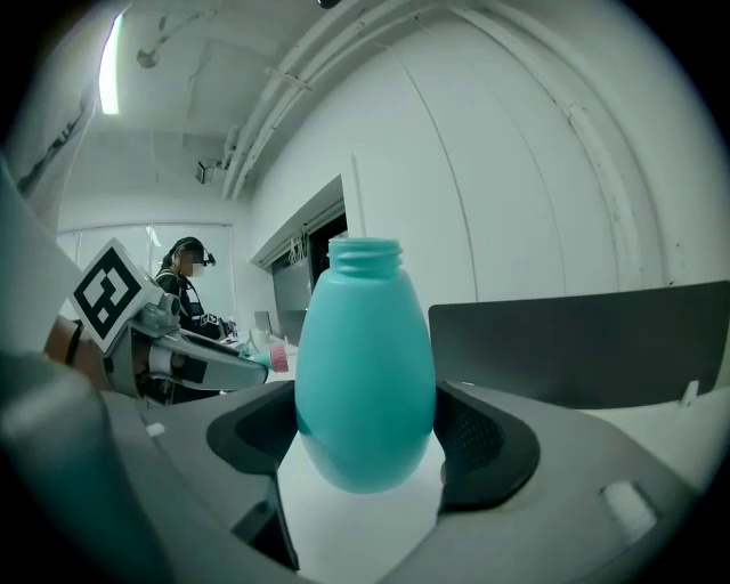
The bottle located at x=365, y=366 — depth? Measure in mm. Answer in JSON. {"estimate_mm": 70}
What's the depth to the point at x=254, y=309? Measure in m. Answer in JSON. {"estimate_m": 2.285}
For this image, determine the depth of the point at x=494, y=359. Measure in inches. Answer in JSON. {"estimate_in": 12.0}
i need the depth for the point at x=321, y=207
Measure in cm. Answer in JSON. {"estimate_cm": 119.8}
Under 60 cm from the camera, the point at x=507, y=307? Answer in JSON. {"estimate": true}
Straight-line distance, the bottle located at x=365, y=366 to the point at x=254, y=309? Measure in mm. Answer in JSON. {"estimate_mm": 2757}
